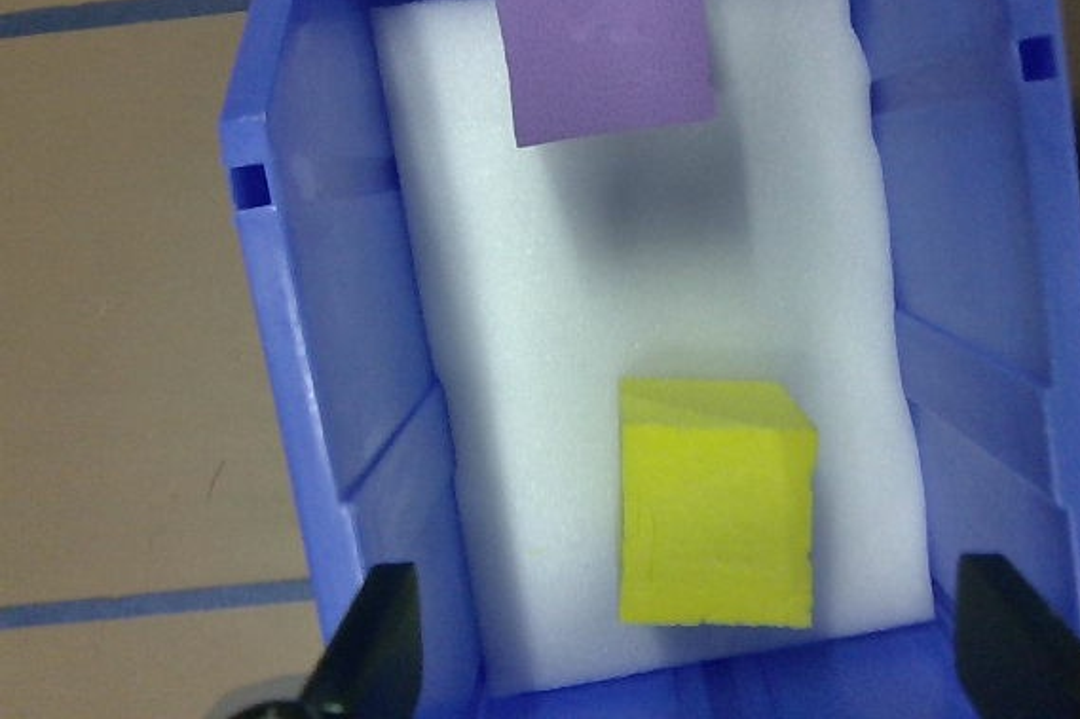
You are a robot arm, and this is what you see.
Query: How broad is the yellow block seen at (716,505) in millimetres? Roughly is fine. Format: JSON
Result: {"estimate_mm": 58}
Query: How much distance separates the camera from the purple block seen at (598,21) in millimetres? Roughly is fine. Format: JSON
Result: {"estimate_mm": 252}
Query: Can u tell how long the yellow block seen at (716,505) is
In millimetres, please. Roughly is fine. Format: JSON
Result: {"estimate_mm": 81}
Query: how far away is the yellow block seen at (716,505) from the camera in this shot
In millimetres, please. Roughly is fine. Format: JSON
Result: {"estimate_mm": 265}
